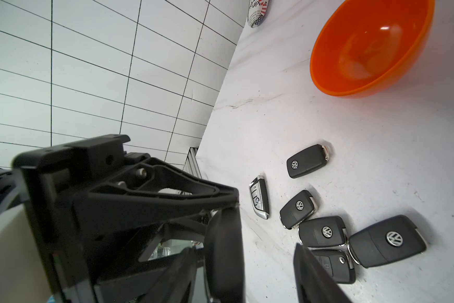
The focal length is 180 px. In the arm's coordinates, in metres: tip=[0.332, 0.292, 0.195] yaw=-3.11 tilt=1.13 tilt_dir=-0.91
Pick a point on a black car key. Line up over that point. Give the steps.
Black car key: pixel (391, 240)
Going straight down, the gripper lands at: (244, 256)
Gap right in the image ~ 0.027 m
Gap up in the image ~ 0.003 m
Image right, in the arm's axes = (cos(yaw), sin(yaw)) = (cos(-3.11), sin(-3.11)) = (-1.000, -0.032)
Image up, in the arm's axes = (-sin(yaw), cos(yaw)) = (0.032, -1.000)
Move = gap right * image right + gap up * image up = 0.027 * (-1.000, -0.032) + 0.003 * (0.032, -1.000) = (-0.027, -0.004) m
New position = tip + move = (0.332, 0.292) + (-0.027, -0.004) = (0.305, 0.288) m
Distance to move = sqrt((-0.027)**2 + (-0.004)**2) = 0.027 m
Already lined up (within 0.02 m)? 0.027 >= 0.02, so no
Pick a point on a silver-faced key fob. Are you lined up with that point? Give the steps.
Silver-faced key fob: pixel (258, 185)
Going straight down, the gripper lands at: (244, 256)
Gap right in the image ~ -0.168 m, after correcting for the viewing angle (in raw pixels, the point is right of the landing spot)
Gap up in the image ~ 0.085 m
Image right, in the arm's axes = (cos(yaw), sin(yaw)) = (cos(-3.11), sin(-3.11)) = (-1.000, -0.032)
Image up, in the arm's axes = (-sin(yaw), cos(yaw)) = (0.032, -1.000)
Move = gap right * image right + gap up * image up = -0.168 * (-1.000, -0.032) + 0.085 * (0.032, -1.000) = (0.171, -0.080) m
New position = tip + move = (0.332, 0.292) + (0.171, -0.080) = (0.503, 0.212) m
Distance to move = sqrt(0.171**2 + (-0.080)**2) = 0.189 m
Lined up (within 0.02 m)? 0.189 >= 0.02, so no
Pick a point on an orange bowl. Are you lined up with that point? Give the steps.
Orange bowl: pixel (372, 37)
Going straight down, the gripper lands at: (244, 256)
Gap right in the image ~ 0.061 m
Gap up in the image ~ 0.216 m
Image right, in the arm's axes = (cos(yaw), sin(yaw)) = (cos(-3.11), sin(-3.11)) = (-1.000, -0.032)
Image up, in the arm's axes = (-sin(yaw), cos(yaw)) = (0.032, -1.000)
Move = gap right * image right + gap up * image up = 0.061 * (-1.000, -0.032) + 0.216 * (0.032, -1.000) = (-0.054, -0.218) m
New position = tip + move = (0.332, 0.292) + (-0.054, -0.218) = (0.278, 0.074) m
Distance to move = sqrt((-0.054)**2 + (-0.218)**2) = 0.225 m
Lined up (within 0.02 m)? 0.225 >= 0.02, so no
